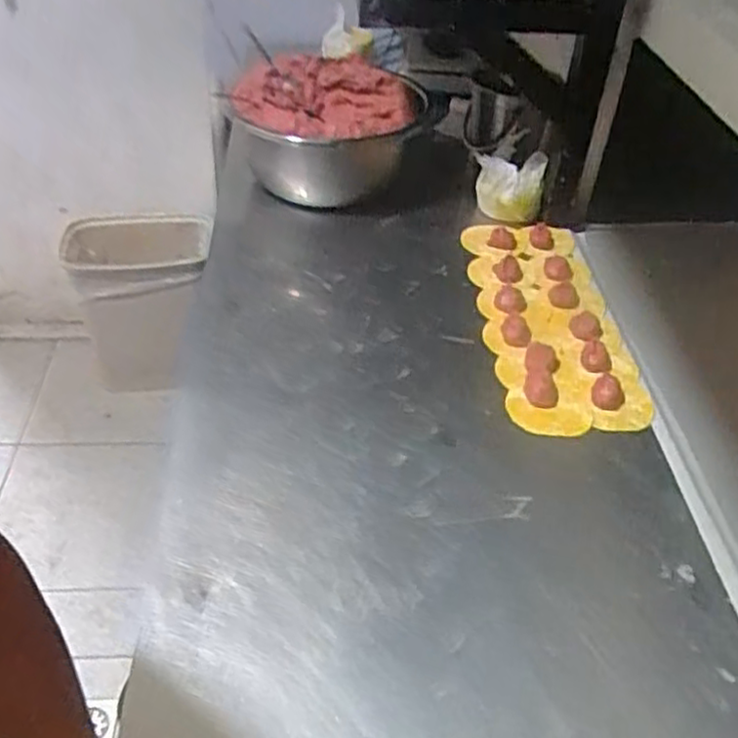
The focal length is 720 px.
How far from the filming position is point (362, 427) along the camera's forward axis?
27.69 inches

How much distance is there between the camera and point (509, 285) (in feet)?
2.838

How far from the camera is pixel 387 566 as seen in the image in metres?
0.598

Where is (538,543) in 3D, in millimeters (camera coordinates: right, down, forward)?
(146, 150, 621)

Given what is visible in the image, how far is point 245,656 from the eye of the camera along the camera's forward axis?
0.538 meters

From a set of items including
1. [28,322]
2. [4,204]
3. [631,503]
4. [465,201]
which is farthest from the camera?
[28,322]

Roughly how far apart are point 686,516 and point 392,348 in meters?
0.334

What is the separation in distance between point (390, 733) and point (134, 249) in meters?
1.419

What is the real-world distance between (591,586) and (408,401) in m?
0.247

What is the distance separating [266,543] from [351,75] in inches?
26.86

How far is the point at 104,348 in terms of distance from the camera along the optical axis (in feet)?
5.782

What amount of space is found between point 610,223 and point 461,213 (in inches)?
9.58

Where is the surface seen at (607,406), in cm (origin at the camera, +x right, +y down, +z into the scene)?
(24.8, 3.9, 74.7)

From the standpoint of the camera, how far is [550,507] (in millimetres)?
643

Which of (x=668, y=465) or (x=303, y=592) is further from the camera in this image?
(x=668, y=465)

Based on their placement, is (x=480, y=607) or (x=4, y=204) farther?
(x=4, y=204)

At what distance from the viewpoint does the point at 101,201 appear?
1.665 metres

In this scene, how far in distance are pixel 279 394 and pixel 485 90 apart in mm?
531

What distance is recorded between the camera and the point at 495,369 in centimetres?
77.4

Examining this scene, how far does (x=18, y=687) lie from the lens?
0.360 meters

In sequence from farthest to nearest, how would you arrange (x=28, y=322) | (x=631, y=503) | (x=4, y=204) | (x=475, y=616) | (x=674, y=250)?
(x=28, y=322), (x=4, y=204), (x=674, y=250), (x=631, y=503), (x=475, y=616)

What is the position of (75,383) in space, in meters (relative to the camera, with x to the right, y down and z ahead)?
(-0.732, 0.035, 1.796)

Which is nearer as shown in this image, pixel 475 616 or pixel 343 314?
pixel 475 616
